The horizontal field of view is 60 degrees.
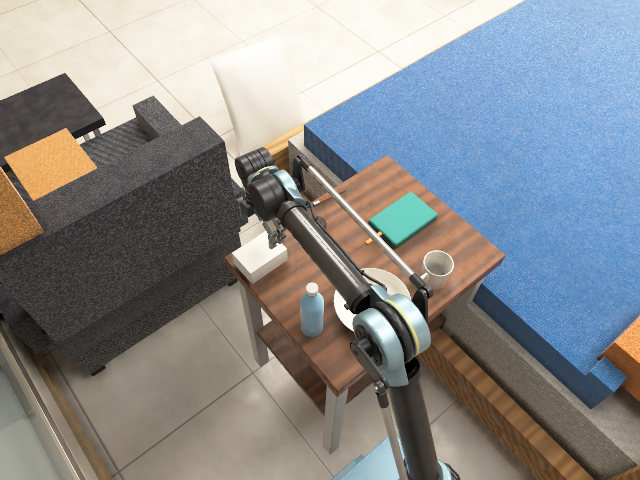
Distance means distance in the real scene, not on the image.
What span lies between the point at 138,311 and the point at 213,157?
2.435 feet

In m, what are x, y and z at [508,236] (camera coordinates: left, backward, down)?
(-0.643, -1.887, -0.012)

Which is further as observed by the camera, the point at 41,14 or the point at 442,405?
the point at 41,14

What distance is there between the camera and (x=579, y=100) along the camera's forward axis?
2.278 m

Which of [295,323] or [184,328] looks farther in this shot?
[184,328]

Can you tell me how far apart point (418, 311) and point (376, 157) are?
3.948 ft

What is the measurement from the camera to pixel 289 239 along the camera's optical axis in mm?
1673

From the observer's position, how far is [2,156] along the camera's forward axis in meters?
2.140

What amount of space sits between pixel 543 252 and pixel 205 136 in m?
1.165

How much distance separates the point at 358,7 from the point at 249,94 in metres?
1.387

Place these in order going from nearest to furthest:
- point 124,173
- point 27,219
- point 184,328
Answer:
point 27,219
point 124,173
point 184,328

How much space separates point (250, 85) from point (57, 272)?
4.890 feet

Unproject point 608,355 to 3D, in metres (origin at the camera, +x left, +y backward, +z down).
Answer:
(-0.829, -1.590, 0.332)

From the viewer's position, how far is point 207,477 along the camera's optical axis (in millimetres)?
2020

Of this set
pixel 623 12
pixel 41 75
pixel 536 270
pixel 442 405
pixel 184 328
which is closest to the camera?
pixel 536 270

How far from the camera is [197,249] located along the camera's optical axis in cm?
195.0

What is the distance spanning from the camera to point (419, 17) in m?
3.625

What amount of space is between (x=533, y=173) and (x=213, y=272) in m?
1.307

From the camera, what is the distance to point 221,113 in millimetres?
3092

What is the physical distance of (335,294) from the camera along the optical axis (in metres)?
1.507

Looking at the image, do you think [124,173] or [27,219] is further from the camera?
[124,173]

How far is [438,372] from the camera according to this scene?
2.113 meters

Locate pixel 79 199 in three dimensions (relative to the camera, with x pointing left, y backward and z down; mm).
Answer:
(666, -1533, -112)
